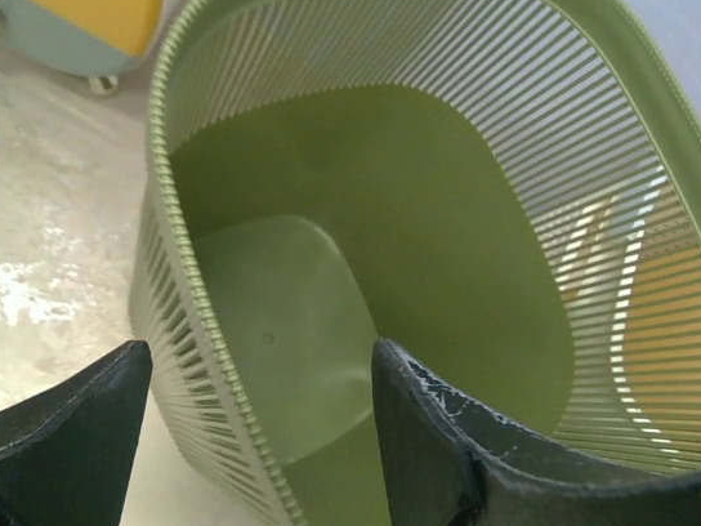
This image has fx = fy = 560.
The image puts the spot at pixel (496, 12) at a depth of 27.6cm.
With the spot at pixel (355, 53) set to zero depth, the spot at pixel (50, 90) sits at 14.9cm.
The spot at pixel (394, 114) is at a depth of 34.2cm.
In terms of distance to the camera, between the spot at pixel (491, 303) and the spot at pixel (592, 133) the larger belongs to the spot at pixel (491, 303).
From the lens, the spot at pixel (445, 255) is about 40.8cm away.
The real-world distance between the spot at pixel (50, 90) and the spot at pixel (496, 12) is approximately 35.2cm.
Going straight from the spot at pixel (592, 133) to the spot at pixel (355, 53) covers 13.2cm.
